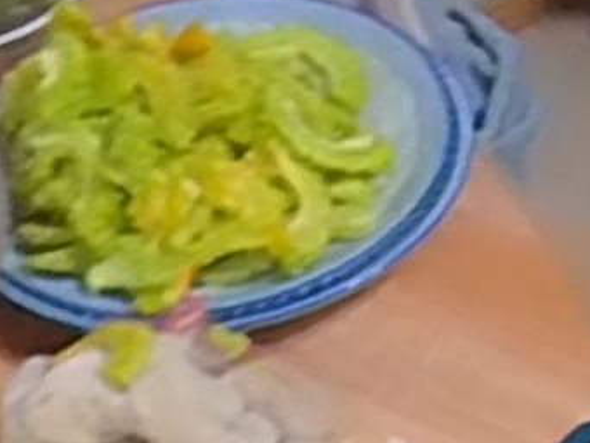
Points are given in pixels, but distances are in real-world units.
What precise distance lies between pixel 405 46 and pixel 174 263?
0.190m

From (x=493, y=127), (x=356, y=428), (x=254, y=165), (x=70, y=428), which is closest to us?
(x=70, y=428)

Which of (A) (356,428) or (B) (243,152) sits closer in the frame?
(A) (356,428)

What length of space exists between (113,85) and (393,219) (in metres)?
0.138

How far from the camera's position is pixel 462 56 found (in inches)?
47.38

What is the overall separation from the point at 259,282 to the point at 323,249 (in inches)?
1.27

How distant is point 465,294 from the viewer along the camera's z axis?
0.617 m

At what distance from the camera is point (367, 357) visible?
0.585m

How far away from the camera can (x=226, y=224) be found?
59.6 cm

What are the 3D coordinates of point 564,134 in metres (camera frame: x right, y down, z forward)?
(0.366, -0.118, 1.885)

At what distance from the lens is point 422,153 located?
0.646 metres

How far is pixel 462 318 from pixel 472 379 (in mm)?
38

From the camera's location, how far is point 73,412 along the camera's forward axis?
494mm

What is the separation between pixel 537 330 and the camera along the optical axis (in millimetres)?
600

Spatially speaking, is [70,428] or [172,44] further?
[172,44]

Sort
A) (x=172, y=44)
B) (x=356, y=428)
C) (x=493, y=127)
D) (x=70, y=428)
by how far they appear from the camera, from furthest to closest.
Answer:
(x=493, y=127) → (x=172, y=44) → (x=356, y=428) → (x=70, y=428)

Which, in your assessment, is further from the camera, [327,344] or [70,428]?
[327,344]

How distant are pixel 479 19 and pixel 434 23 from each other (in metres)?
0.041

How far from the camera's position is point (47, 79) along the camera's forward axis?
24.32 inches

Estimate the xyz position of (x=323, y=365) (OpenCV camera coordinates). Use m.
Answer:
(0.012, 0.060, 0.578)

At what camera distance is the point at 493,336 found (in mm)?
597

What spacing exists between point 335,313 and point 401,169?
80 mm

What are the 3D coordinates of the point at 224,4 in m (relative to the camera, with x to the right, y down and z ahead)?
(-0.037, -0.115, 0.726)
